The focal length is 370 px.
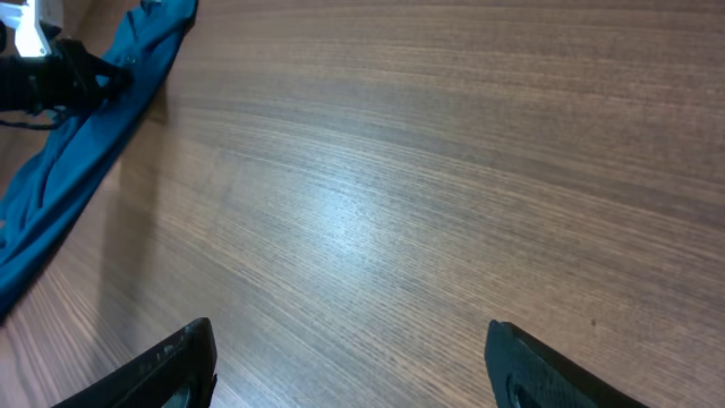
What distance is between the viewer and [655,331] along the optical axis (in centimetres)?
18.6

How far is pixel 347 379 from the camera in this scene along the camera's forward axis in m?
0.251

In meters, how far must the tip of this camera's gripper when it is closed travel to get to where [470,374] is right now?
0.155

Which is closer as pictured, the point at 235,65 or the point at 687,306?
the point at 687,306

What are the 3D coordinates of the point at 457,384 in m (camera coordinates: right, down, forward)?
(0.059, 0.109, 0.219)

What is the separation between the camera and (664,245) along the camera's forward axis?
19.6 cm

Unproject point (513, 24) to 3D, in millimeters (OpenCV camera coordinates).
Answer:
(120, -138, 282)

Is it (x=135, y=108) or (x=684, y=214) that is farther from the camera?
(x=135, y=108)

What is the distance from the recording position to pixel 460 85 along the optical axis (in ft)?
0.940

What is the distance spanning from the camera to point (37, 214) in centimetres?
48.4

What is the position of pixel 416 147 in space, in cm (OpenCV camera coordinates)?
(4.5, -4.3, 28.6)

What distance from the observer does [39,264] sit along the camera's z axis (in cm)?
49.3

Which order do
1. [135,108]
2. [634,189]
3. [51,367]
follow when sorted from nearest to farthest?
[634,189]
[51,367]
[135,108]

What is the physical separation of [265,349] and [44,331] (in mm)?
343

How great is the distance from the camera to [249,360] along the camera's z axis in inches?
11.50

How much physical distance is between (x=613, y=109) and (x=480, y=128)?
8.1cm

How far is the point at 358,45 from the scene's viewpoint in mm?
352

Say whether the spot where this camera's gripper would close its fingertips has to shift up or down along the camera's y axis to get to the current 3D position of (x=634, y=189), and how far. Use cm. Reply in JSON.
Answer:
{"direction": "up", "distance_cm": 4.2}

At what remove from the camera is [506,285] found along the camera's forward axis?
0.739ft

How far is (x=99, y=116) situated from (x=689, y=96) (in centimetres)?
64.1

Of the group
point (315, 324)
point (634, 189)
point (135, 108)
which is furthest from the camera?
point (135, 108)

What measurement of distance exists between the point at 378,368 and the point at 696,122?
0.240 m

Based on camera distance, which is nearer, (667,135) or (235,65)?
(667,135)

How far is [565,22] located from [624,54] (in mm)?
49

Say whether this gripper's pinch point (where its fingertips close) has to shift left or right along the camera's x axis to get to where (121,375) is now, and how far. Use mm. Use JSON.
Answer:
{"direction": "left", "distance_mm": 41}

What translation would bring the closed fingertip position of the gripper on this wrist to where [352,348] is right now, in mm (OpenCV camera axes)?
(-4, 67, 162)

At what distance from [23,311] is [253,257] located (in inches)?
15.34
